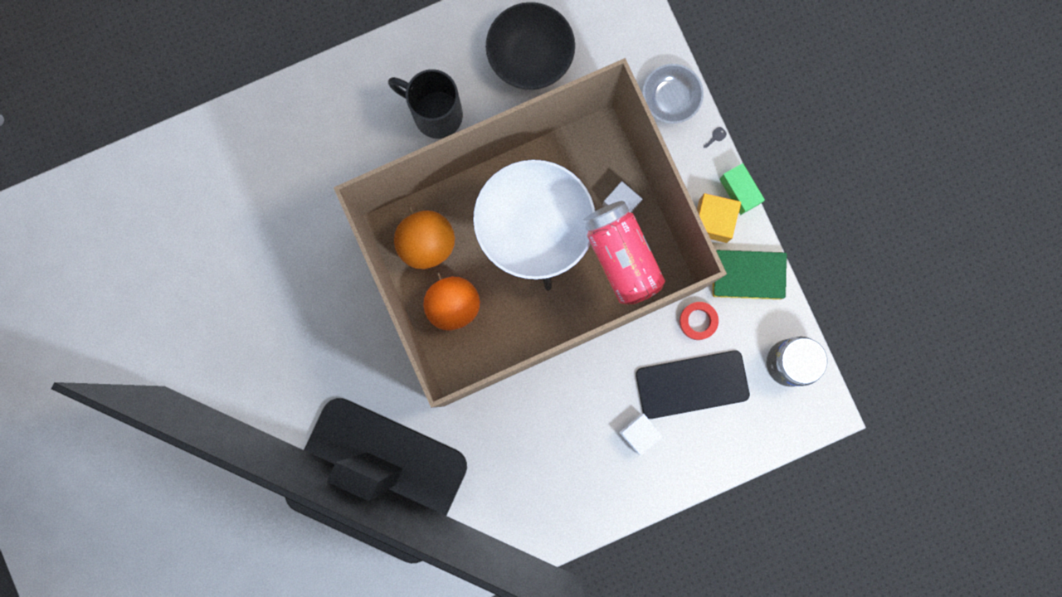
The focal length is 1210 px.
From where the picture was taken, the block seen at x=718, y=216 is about 1.7 m away.
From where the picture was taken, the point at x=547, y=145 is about 1.7 m away.
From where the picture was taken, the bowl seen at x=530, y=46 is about 1.7 m away.
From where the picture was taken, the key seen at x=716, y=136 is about 1.7 m away.
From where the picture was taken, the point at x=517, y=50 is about 1.7 m away.
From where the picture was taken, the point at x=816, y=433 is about 1.7 m away.
